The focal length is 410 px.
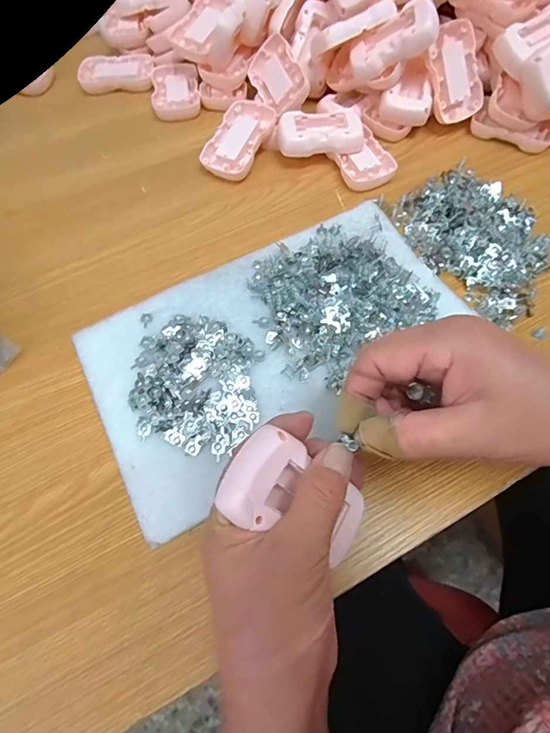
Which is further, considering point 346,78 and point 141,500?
point 346,78

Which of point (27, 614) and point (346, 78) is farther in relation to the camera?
point (346, 78)

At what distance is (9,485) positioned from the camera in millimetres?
297

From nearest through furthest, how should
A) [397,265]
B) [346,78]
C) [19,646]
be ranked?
1. [19,646]
2. [397,265]
3. [346,78]

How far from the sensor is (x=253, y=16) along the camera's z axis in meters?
0.45

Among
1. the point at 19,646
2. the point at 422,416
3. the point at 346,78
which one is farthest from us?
the point at 346,78

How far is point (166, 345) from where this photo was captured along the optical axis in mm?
328

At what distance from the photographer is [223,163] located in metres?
0.43

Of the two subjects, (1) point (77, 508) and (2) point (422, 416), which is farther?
(1) point (77, 508)

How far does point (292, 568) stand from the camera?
18.2 cm

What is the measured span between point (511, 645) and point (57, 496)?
0.37m

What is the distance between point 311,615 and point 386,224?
0.33m

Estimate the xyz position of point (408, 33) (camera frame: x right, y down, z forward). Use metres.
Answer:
(0.130, -0.325, 0.396)

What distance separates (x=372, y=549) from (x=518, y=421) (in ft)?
0.45

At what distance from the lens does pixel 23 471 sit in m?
0.30

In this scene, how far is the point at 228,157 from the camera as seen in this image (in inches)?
16.82

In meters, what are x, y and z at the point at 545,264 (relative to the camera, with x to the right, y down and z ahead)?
(0.251, -0.094, 0.376)

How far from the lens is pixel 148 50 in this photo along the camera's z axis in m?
0.52

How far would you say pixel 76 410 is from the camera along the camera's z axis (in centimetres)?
32.1

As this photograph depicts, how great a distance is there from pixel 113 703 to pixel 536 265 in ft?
1.53

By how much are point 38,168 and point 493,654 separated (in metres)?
0.64

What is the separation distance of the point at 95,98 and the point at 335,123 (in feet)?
0.99

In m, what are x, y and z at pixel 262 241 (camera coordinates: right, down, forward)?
(-0.012, -0.121, 0.391)
